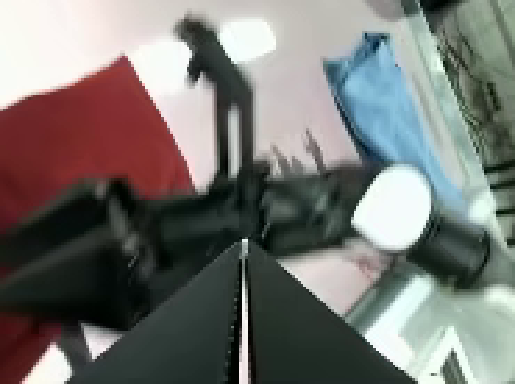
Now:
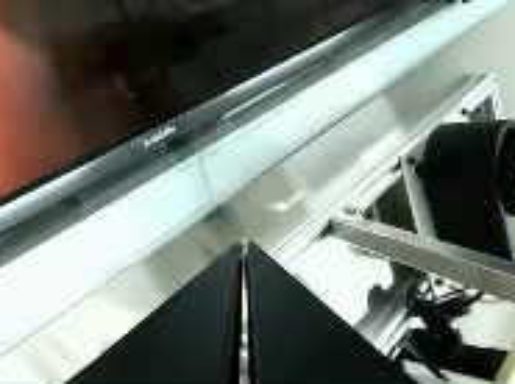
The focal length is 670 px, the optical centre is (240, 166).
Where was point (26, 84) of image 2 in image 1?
out of view
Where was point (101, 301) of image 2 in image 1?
out of view
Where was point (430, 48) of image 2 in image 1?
[398, 330]
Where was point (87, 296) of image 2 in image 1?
out of view
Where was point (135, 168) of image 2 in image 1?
out of view
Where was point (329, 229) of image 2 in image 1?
out of view
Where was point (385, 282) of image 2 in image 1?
out of view
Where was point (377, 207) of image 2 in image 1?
out of view
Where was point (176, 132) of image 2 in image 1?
out of view
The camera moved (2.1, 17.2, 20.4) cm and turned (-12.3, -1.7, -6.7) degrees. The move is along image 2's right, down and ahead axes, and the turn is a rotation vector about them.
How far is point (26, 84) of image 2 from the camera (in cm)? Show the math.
In image 1: out of view, so can't triangulate
Depth by eye: about 35.7 cm
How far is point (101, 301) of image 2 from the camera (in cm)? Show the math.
In image 1: out of view, so can't triangulate
Depth by eye: about 38.9 cm
